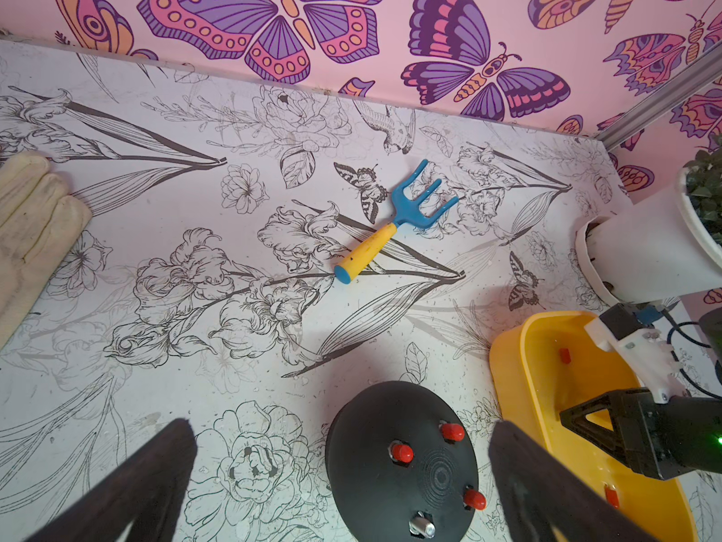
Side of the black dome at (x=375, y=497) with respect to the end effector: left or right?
Right.
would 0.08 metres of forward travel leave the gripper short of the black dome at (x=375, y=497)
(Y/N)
N.
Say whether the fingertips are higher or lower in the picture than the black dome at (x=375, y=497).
Higher.
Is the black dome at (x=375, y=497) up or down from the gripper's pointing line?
Down.
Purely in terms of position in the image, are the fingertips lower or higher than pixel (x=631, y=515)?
Higher.
